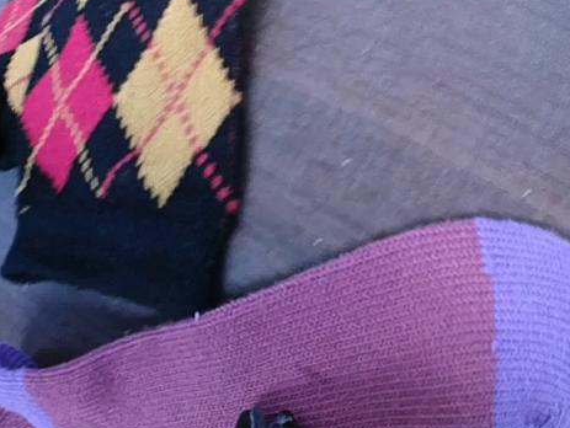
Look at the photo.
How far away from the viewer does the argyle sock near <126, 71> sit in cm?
about 10.6 cm
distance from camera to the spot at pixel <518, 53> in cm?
about 8.8 cm
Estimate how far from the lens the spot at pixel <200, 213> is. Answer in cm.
about 10.2 cm
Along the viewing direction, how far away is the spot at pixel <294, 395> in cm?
about 8.8 cm
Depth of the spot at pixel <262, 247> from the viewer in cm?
about 10.1 cm
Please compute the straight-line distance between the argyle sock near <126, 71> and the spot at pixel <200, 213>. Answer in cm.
about 4.6 cm
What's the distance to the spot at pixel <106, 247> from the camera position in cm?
about 10.7 cm
